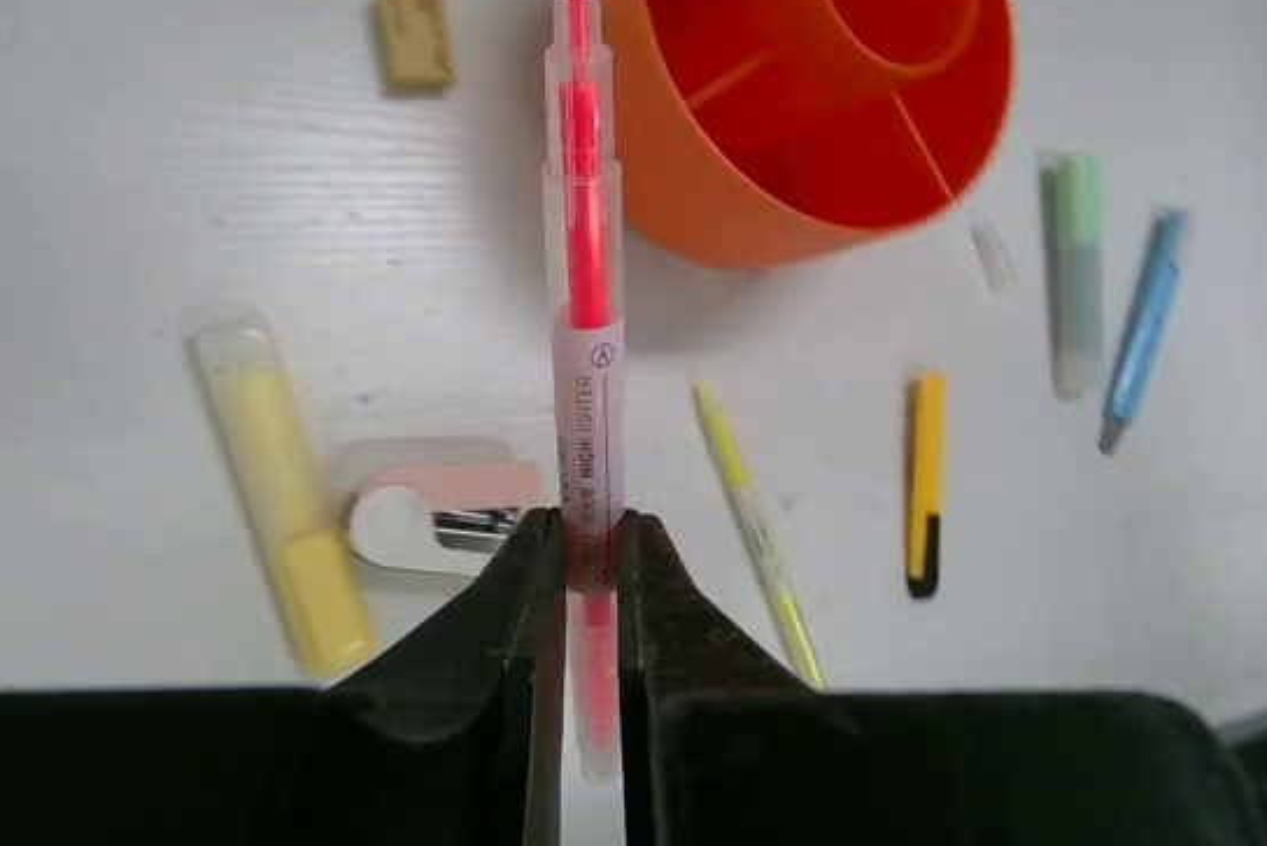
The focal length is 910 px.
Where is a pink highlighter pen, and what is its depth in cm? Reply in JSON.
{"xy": [578, 182], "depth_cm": 11.7}
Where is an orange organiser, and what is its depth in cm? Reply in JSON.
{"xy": [807, 15], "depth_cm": 26.0}
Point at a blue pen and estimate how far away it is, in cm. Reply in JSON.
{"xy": [1175, 229], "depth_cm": 48.8}
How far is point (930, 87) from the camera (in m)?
0.343
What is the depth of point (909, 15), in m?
0.294
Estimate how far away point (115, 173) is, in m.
0.279
